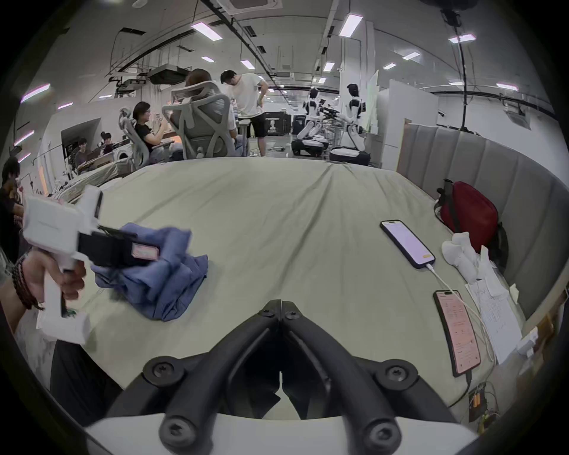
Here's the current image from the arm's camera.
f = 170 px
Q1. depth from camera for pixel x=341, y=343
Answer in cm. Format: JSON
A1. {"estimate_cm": 17.0}

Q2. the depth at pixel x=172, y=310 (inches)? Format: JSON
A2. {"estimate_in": 7.2}

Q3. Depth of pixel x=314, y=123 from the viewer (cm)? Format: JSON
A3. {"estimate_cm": 312.7}

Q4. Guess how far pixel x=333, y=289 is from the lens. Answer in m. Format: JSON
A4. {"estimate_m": 0.240}

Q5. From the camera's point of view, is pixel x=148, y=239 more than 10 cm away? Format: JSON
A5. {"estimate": true}

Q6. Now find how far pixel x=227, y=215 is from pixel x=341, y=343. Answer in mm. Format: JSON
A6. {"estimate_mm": 362}

